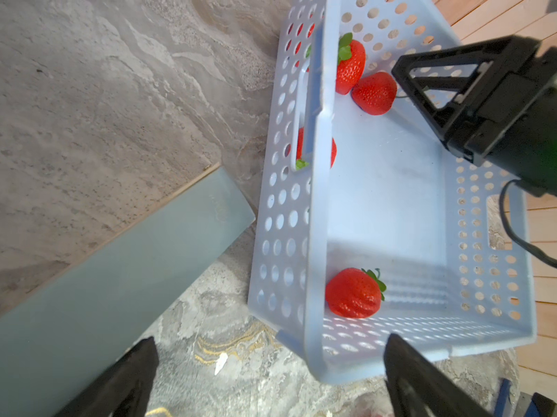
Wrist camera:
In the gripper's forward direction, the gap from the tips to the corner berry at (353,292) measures 7.7 cm.
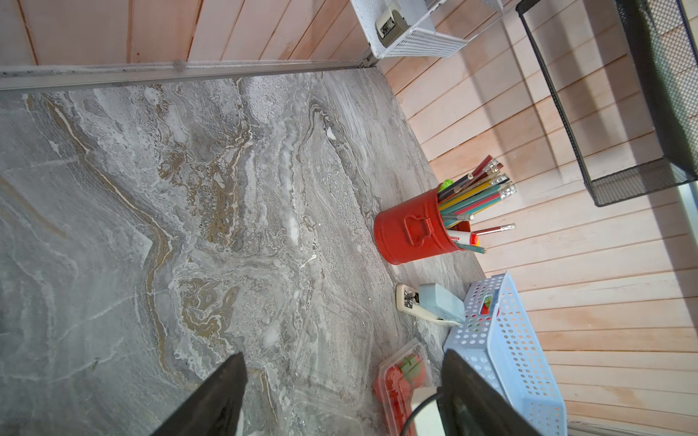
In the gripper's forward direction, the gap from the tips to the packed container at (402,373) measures 13.0 cm.
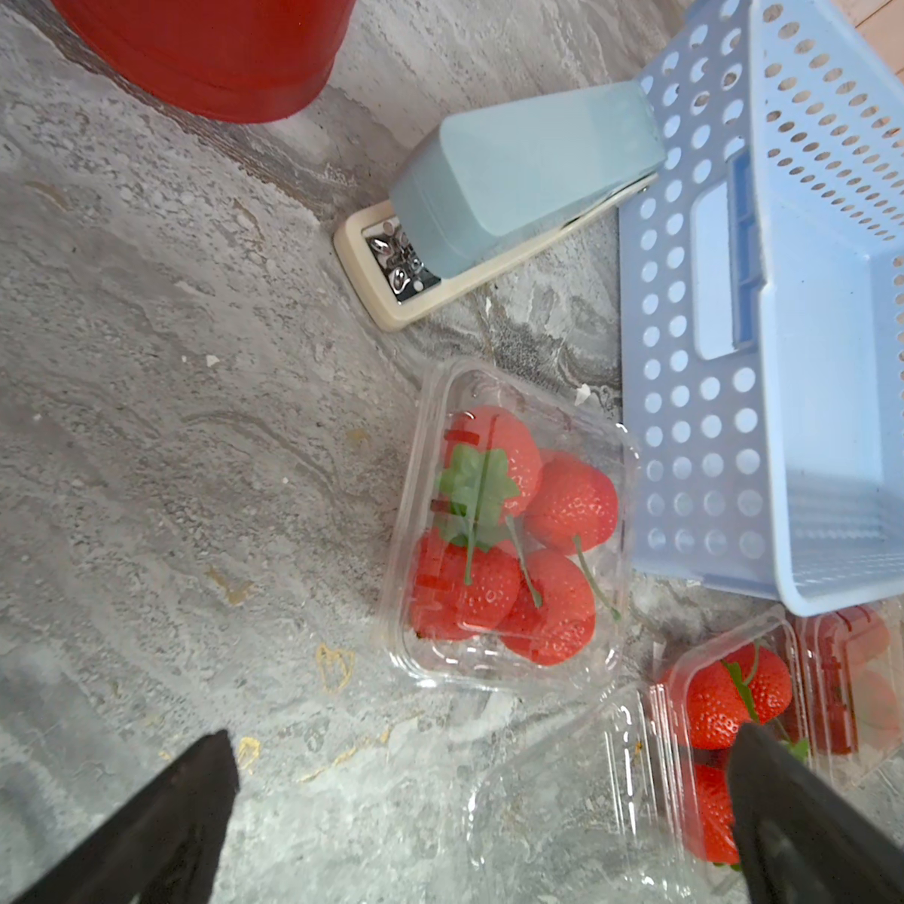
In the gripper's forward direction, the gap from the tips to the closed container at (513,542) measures 7.8 cm.
